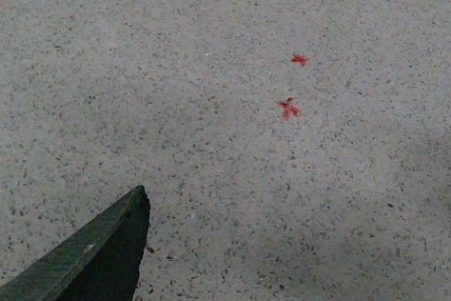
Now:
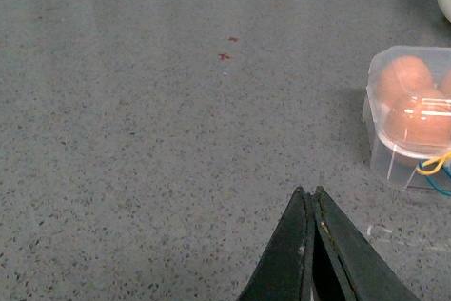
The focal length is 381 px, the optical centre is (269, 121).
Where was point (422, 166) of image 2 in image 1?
out of view
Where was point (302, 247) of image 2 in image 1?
on the gripper
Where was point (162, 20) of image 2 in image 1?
[184, 4]
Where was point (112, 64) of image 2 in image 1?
[108, 127]
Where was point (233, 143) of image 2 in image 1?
out of view
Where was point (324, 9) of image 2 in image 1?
out of view
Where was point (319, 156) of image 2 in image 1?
out of view
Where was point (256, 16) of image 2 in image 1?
out of view
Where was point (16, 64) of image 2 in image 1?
out of view
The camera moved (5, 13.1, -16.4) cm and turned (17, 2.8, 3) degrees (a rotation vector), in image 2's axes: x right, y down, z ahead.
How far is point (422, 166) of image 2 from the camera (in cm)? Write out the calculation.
Same point in image 1: out of view, so can't triangulate
Estimated depth: about 23.0 cm
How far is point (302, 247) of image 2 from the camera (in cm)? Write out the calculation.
Same point in image 1: it moves with the camera, so can't triangulate
Estimated depth: about 7.5 cm
